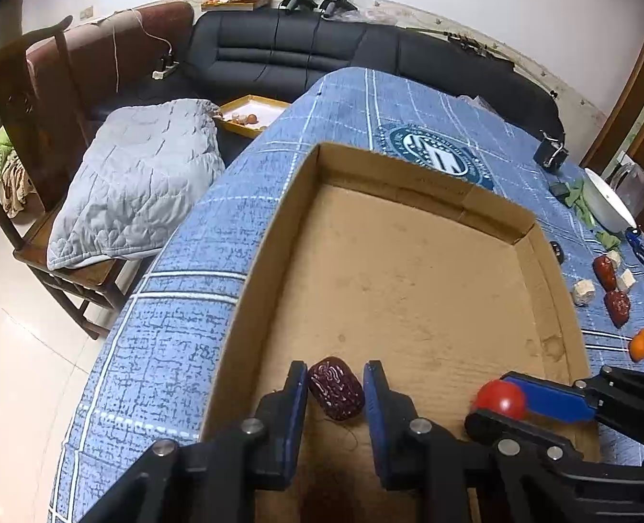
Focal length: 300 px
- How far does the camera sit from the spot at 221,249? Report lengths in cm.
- around 16.4 centimeters
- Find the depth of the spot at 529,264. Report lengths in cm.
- around 20.6 centimeters
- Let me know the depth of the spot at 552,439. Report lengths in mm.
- around 73 millimeters
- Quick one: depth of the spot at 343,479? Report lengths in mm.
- around 101 millimeters
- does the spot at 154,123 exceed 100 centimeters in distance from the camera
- no
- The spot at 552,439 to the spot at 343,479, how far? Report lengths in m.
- around 0.091 meters
